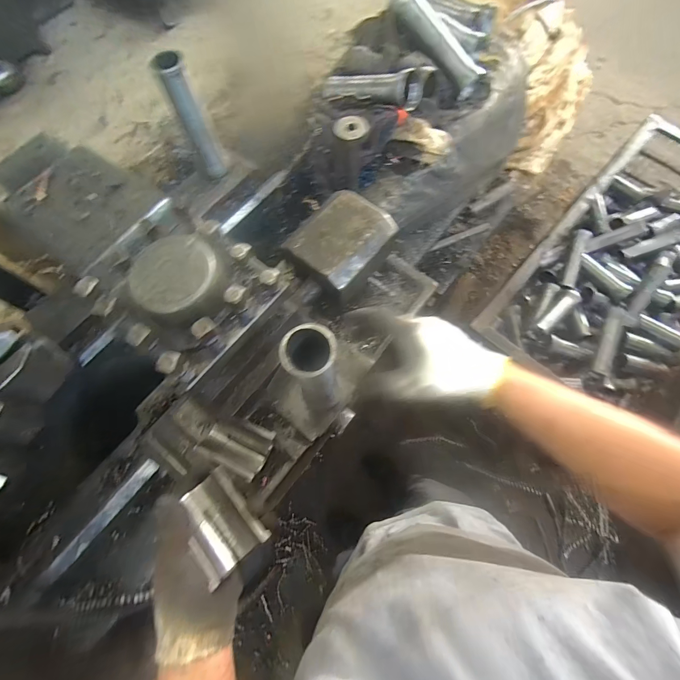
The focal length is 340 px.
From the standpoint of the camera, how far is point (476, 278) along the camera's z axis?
4.939 feet

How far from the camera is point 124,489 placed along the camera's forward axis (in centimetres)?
47.9

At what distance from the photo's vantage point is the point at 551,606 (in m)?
0.208

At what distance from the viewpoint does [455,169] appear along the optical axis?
0.711m

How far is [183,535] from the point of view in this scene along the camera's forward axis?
1.014 feet

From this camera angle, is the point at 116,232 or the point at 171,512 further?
the point at 116,232

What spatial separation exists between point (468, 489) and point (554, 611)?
3.999ft

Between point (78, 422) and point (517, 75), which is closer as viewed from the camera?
point (78, 422)

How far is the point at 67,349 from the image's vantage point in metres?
0.566

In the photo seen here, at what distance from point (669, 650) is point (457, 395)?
7.85 inches

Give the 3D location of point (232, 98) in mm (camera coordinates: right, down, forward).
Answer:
(-597, -1334, 1895)

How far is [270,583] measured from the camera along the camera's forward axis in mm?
1142

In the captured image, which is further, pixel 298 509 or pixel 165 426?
pixel 298 509

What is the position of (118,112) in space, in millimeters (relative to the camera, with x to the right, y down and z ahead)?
(-1224, -1256, 1888)

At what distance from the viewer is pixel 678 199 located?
44.27 inches

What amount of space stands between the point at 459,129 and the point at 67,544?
3.127 feet

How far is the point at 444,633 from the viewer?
22.0 centimetres

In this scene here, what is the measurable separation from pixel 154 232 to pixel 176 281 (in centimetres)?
8.7

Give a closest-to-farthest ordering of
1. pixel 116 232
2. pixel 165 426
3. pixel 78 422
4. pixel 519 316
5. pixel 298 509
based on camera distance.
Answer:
pixel 165 426, pixel 116 232, pixel 78 422, pixel 519 316, pixel 298 509

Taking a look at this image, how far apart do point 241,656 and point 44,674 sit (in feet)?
2.852

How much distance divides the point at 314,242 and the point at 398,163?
30.7 centimetres

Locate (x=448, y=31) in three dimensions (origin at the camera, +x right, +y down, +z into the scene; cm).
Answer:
(20.0, -56.7, 62.9)

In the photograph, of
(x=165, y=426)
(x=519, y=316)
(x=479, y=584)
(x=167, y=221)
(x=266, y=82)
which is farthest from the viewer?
(x=266, y=82)
